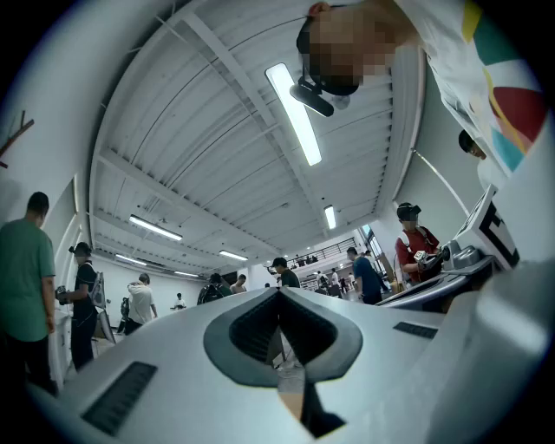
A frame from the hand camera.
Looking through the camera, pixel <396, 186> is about 8 feet away.
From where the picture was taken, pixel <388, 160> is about 7 feet away.
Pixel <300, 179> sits 7 feet from the camera.
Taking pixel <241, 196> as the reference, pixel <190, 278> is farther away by 8 feet.
